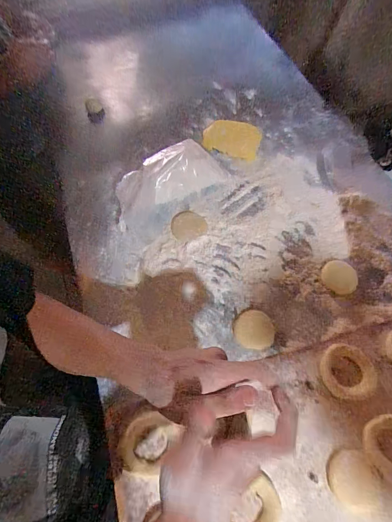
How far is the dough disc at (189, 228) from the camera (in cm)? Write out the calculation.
Opposite edges: (170, 226), (207, 226)
Actual size ~ 7.1 cm
Size in the image = 207 - 170 = 37 px
Focal length ~ 310 px
Depth = focal length * actual size / size in the image = 310 * 7.1 / 37 = 59.5 cm
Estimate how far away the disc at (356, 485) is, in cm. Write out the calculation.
Opposite edges: (335, 451), (370, 513)
Actual size ~ 9.2 cm
Size in the image = sqrt((370 - 335)**2 + (513 - 451)**2) = 71 px
Depth = focal length * actual size / size in the image = 310 * 9.2 / 71 = 40.2 cm
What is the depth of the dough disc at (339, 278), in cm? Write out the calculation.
Opposite edges: (320, 278), (358, 278)
Actual size ~ 6.6 cm
Size in the image = 358 - 320 = 38 px
Depth = focal length * actual size / size in the image = 310 * 6.6 / 38 = 53.8 cm
